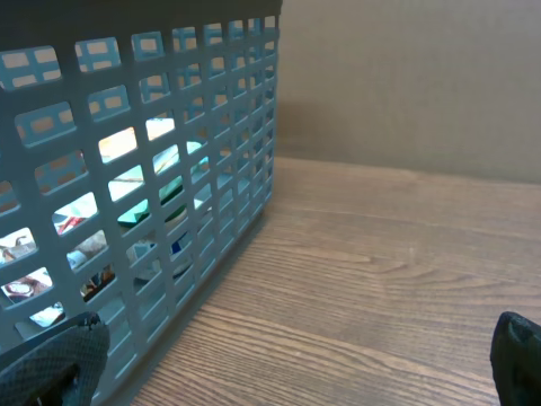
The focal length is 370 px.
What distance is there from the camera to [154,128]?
0.266 meters

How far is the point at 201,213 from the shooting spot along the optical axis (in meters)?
0.312

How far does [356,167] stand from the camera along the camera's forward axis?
61.3 centimetres

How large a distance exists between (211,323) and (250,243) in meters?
0.127

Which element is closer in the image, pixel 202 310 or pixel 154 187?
pixel 154 187

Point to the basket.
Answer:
(112, 179)

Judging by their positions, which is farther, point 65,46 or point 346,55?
point 346,55

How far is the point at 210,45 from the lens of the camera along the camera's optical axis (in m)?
0.259

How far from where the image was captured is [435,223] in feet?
1.460

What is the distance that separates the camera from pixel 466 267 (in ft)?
1.206

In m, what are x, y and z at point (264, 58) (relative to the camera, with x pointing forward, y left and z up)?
(0.354, 0.006, 0.140)

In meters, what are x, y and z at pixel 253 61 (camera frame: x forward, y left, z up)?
(0.340, 0.016, 0.131)

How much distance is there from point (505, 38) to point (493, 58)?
2.7 centimetres

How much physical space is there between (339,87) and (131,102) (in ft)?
1.501

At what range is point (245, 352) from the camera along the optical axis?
0.300m

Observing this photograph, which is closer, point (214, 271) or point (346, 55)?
point (214, 271)

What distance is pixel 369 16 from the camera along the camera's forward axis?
1.742 feet

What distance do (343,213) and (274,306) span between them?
188 mm
